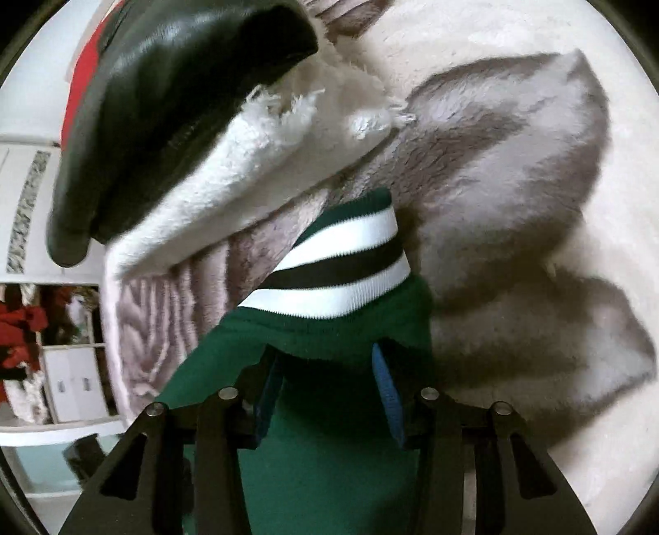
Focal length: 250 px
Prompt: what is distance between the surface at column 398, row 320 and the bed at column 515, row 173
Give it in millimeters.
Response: about 100 mm

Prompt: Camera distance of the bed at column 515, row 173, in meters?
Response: about 0.096 m

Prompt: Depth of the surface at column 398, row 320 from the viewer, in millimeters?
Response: about 111 mm

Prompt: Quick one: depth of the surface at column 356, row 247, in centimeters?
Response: about 10.8 cm

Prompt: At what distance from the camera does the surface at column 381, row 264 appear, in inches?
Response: about 4.3 in

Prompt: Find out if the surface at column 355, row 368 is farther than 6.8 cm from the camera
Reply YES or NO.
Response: YES

